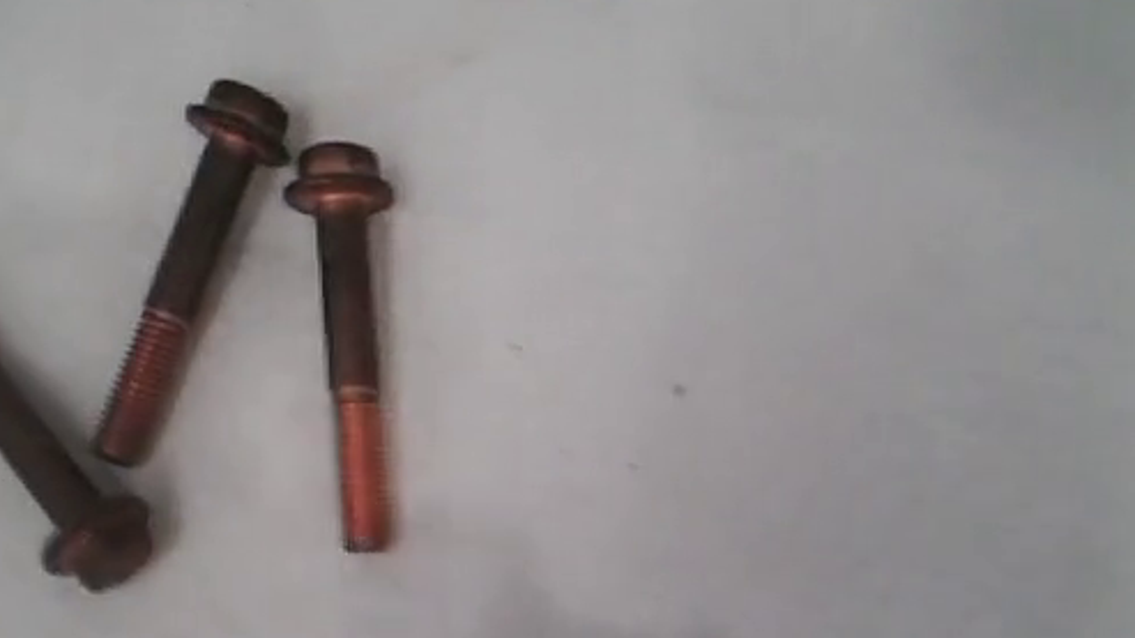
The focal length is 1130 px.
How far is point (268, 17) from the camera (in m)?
0.224
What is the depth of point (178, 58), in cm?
22.4
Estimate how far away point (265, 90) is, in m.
0.222
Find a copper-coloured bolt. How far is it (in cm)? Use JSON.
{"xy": [242, 125], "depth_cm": 20.9}
